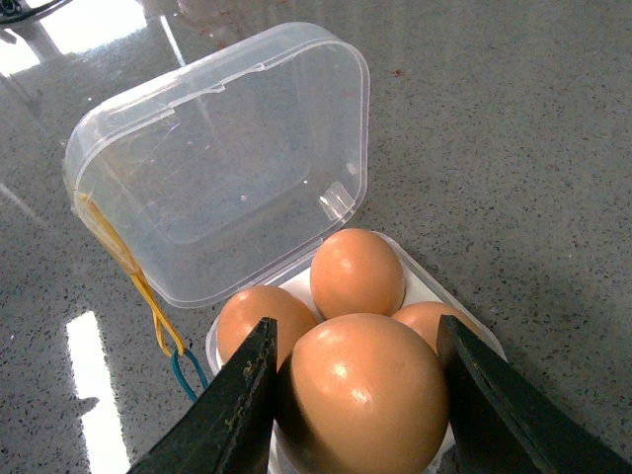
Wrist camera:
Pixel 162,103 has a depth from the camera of 108 mm.
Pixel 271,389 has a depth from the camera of 85 mm.
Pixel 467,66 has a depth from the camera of 345 mm.
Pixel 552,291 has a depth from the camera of 200 mm.
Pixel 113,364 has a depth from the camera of 214 mm.
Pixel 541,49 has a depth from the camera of 342 mm.
